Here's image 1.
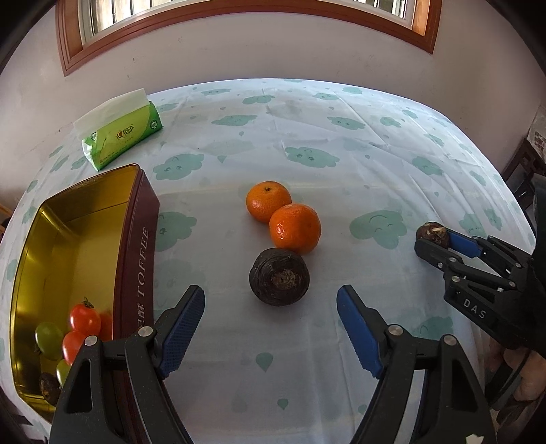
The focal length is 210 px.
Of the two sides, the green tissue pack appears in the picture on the left.
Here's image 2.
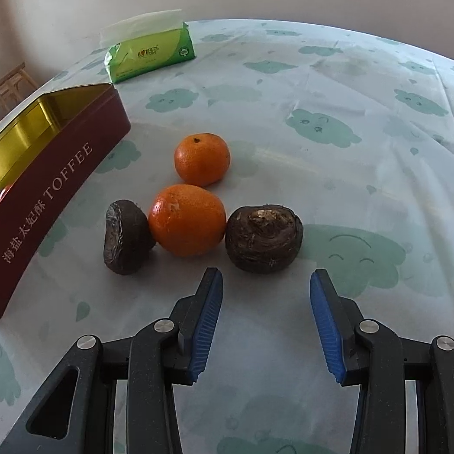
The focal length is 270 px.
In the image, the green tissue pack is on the left.
